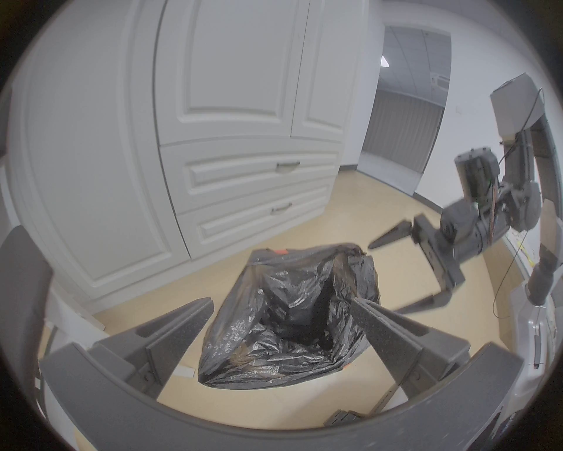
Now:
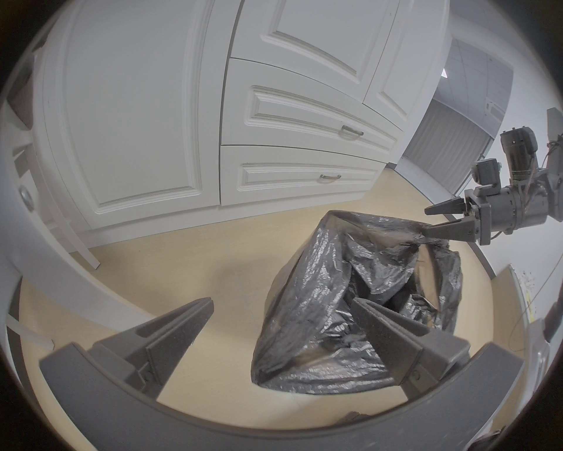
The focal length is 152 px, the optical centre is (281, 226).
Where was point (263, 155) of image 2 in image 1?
[213, 211]
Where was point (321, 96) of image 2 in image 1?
[247, 148]
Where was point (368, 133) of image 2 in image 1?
[305, 159]
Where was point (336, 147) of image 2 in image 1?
[277, 182]
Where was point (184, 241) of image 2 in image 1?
[169, 295]
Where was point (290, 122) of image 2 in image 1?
[227, 180]
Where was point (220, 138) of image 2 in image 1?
[174, 210]
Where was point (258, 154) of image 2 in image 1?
[208, 212]
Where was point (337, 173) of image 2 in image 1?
[287, 202]
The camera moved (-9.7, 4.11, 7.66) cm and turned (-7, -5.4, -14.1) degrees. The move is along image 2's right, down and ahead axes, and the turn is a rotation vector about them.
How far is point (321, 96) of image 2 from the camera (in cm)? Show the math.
In image 1: (247, 148)
Lens distortion: too large to triangulate
Estimated depth ≈ 30.1 cm
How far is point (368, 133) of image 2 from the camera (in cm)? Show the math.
In image 1: (305, 159)
Lens distortion: too large to triangulate
Estimated depth ≈ 45.7 cm
